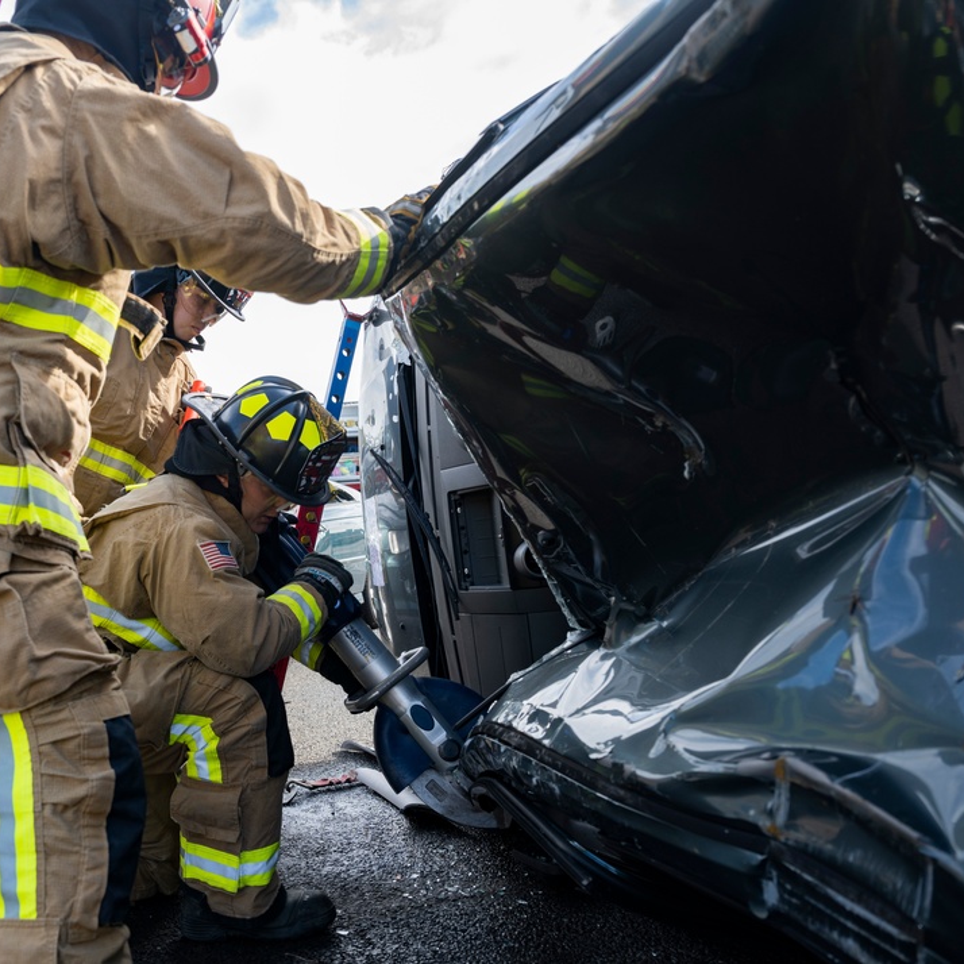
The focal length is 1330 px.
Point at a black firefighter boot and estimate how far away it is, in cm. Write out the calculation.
Position in the image: (257, 928)
Edge pixels: (180, 921), (334, 914)
Size in the image = √((334 - 180)² + (921 - 914)²) = 154 px
Real size ≈ 31.0 cm
Distance = focal length × real size / size in the image = 1330 × 31.0 / 154 = 267.7 cm
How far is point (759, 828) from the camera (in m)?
1.648
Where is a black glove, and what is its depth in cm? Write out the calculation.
Position in the image: (403, 222)
Edge pixels: (386, 276), (416, 191)
Size in the image = √((416 - 386)² + (276 - 191)²) = 90 px
Real size ≈ 14.4 cm
Distance = focal length × real size / size in the image = 1330 × 14.4 / 90 = 212.8 cm
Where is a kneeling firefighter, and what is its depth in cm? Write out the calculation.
Position in the image: (219, 650)
Edge pixels: (211, 937), (239, 390)
Size in the image = √((239 - 211)² + (937 - 390)²) = 548 px
Real size ≈ 112.1 cm
Distance = focal length × real size / size in the image = 1330 × 112.1 / 548 = 272.1 cm
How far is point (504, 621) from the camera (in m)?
2.661
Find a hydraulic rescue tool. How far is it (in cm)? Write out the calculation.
Position in the image: (397, 700)
Edge pixels: (273, 532), (489, 826)
Size in the image = √((489 - 273)² + (826 - 532)²) = 365 px
Real size ≈ 74.7 cm
Distance = focal length × real size / size in the image = 1330 × 74.7 / 365 = 272.2 cm
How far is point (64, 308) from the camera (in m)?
2.076
